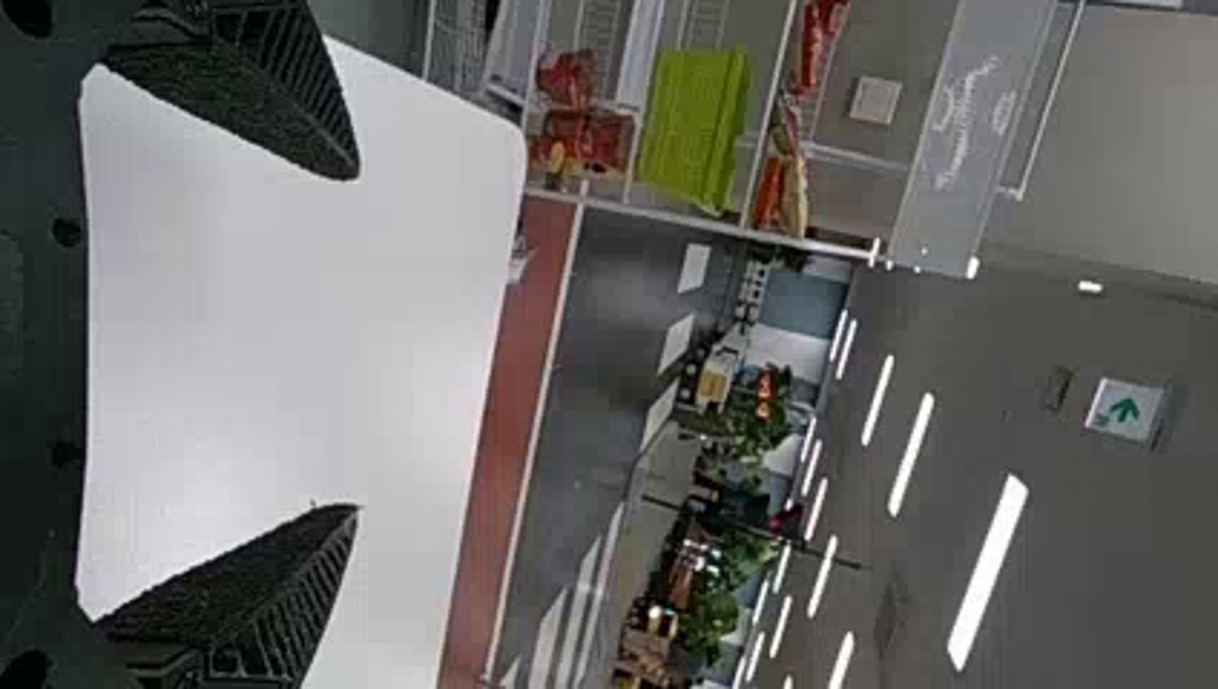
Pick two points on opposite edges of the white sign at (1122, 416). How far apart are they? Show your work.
Physical size ≈ 23.2 cm
Edge pixels: (1118, 436), (1131, 383)
Apparent size = √((1131 - 1118)² + (436 - 383)²) = 55 px
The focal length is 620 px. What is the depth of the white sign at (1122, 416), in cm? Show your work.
Depth = focal length × physical size / apparent size = 620 × 23.2 / 55 = 261.5 cm
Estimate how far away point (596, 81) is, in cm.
152.7
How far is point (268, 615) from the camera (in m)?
0.147
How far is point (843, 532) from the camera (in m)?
8.245
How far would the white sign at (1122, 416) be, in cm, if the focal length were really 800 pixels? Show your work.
Depth = focal length × physical size / apparent size = 800 × 23.2 / 55 = 337.5 cm
